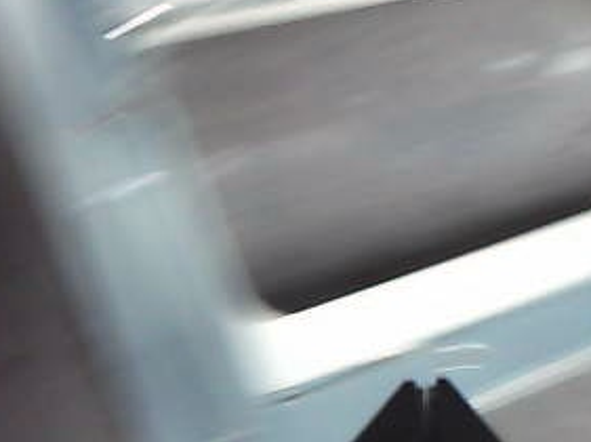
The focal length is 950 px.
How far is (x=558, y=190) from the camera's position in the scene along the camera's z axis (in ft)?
1.113

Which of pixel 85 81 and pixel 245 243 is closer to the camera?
pixel 85 81

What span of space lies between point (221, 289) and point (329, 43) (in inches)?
4.78

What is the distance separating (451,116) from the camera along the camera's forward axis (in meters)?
0.340

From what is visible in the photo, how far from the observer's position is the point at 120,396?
0.912ft

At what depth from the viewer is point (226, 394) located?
0.794 feet

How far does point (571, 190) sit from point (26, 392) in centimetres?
19.3

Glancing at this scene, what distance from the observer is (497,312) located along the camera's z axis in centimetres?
26.7

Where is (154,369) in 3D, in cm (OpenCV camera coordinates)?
(-3.4, 3.6, 24.2)

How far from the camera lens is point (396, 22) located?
0.350 m

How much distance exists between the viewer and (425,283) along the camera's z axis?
26.6cm

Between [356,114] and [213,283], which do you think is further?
[356,114]

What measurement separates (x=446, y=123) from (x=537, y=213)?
0.046 meters

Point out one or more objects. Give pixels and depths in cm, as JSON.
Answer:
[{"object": "door", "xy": [539, 280], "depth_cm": 27.5}]

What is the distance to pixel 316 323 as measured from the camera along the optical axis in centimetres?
25.4

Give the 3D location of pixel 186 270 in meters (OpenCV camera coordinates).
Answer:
(-0.028, 0.013, 0.254)

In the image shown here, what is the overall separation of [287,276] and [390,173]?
5.3 centimetres
